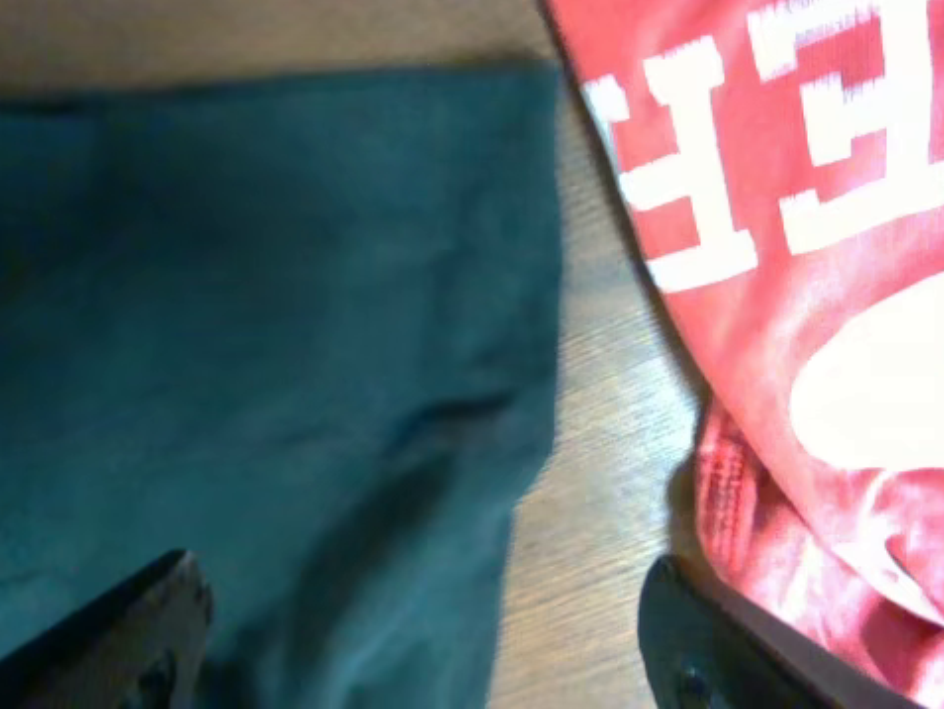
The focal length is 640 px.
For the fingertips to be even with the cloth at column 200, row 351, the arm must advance 0.087 meters.
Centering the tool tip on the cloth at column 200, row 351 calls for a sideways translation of 0.061 meters left.
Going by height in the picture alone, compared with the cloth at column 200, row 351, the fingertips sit lower.
